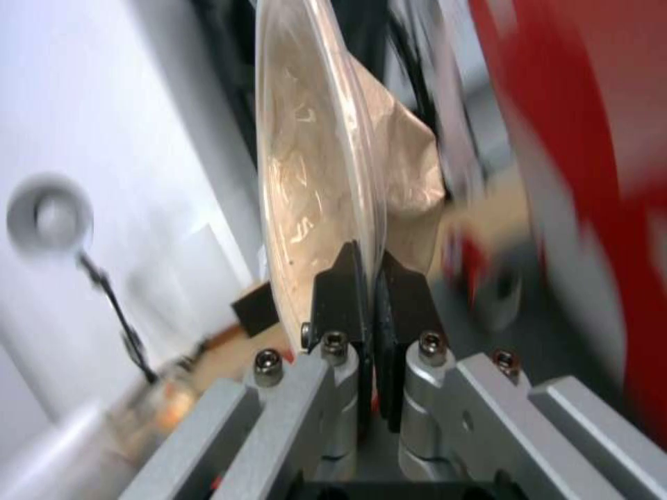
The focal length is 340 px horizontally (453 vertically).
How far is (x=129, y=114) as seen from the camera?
0.831 m

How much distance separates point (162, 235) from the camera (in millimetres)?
888

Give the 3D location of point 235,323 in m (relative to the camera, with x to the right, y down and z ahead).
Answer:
(-0.275, 0.149, 0.937)

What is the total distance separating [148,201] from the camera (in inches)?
33.65

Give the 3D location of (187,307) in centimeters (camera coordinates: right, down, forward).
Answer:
(-42.3, 12.0, 97.3)

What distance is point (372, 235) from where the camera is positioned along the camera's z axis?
0.399 ft

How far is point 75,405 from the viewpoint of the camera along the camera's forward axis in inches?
46.07

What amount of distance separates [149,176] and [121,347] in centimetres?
48.1

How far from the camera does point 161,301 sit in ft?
3.200

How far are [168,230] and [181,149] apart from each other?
0.164 meters

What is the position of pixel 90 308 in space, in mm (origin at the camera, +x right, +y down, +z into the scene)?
(-734, 128, 1009)

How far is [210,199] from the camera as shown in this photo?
88.8 centimetres

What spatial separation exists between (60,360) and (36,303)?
166 millimetres

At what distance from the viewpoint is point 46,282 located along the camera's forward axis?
0.994m

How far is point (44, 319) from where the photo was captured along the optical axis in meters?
1.044
